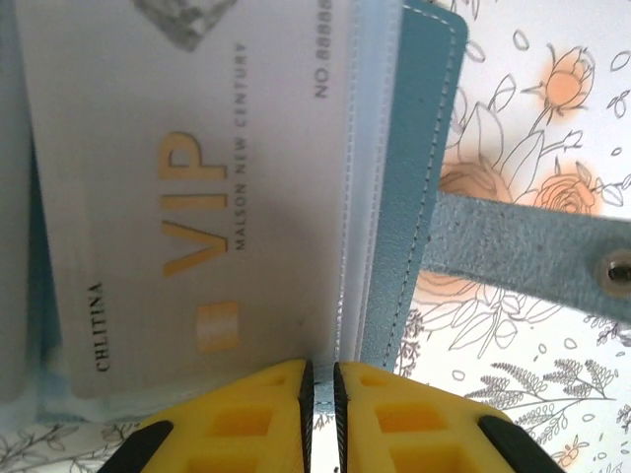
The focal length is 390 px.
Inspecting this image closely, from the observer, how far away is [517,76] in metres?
0.105

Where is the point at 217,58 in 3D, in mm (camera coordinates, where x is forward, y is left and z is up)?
(66, 17, 31)

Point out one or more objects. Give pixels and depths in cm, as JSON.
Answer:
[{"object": "card holder", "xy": [416, 168], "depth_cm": 9.1}]

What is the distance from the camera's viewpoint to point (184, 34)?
2.48 inches

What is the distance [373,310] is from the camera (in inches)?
3.73

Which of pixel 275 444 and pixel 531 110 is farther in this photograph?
pixel 531 110

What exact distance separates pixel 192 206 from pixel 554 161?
10.6cm

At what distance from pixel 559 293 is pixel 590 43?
0.077 metres

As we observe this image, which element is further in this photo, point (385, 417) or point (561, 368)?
point (561, 368)

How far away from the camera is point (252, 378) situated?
0.257 feet

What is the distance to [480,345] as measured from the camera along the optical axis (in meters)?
0.120

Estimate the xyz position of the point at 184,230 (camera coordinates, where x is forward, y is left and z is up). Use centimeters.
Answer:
(7.2, 2.5, 0.1)

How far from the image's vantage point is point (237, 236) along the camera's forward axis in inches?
2.98

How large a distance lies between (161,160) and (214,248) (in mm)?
19

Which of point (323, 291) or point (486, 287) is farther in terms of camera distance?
point (486, 287)

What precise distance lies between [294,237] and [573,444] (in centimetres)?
14.7

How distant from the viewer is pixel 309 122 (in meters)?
0.074

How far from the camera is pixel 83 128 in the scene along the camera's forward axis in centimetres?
6.2
